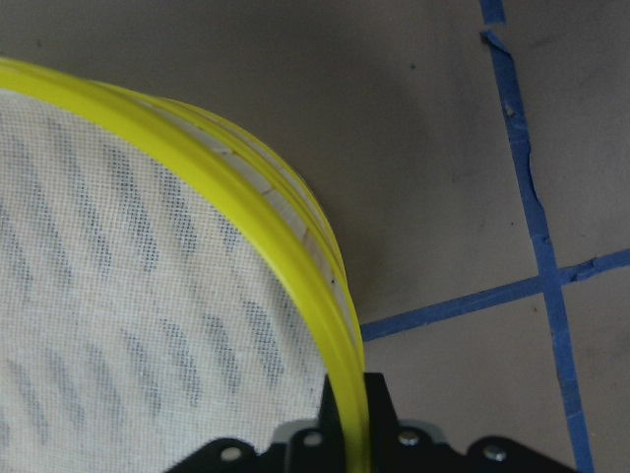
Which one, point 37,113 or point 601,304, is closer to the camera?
point 37,113

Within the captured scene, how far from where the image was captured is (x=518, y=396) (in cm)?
25.8

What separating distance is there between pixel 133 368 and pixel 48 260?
5.2 centimetres

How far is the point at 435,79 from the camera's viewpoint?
222 mm

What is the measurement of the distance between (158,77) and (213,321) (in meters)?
0.13

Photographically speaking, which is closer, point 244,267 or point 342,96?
point 244,267

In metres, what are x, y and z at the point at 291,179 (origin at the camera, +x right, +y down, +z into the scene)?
(-0.011, -0.024, 0.192)

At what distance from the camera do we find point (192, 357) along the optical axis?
0.17 meters

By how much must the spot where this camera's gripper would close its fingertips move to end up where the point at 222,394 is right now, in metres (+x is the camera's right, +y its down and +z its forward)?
(-0.048, 0.003, 0.015)

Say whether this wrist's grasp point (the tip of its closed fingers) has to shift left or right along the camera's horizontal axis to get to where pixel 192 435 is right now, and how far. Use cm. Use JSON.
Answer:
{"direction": "left", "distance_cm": 6.1}

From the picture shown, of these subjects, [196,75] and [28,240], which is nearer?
[28,240]

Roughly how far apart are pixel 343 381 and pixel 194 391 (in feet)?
0.25

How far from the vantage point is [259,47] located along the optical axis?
21.9 centimetres

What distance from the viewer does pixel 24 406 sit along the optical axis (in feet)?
0.62

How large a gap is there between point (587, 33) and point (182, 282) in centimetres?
21.7

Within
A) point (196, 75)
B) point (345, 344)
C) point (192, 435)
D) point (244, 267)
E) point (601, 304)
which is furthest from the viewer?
point (601, 304)

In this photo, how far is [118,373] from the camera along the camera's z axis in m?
0.18

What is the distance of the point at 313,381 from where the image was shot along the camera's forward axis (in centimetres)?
16.3

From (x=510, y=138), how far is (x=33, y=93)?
0.664 feet

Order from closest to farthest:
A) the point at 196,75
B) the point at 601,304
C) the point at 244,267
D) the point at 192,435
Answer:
1. the point at 244,267
2. the point at 192,435
3. the point at 196,75
4. the point at 601,304

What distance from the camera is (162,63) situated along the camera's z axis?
0.22 m

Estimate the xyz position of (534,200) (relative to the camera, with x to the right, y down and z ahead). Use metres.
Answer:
(0.111, -0.018, 0.234)

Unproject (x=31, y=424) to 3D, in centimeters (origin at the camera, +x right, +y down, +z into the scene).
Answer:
(-12.0, 7.9, 19.1)

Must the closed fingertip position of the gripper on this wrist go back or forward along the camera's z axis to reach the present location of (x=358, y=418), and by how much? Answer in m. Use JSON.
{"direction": "back", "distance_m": 0.035}

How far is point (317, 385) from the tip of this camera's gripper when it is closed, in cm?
1.3

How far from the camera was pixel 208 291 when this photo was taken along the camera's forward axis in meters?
0.16

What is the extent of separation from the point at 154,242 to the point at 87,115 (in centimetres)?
5.5
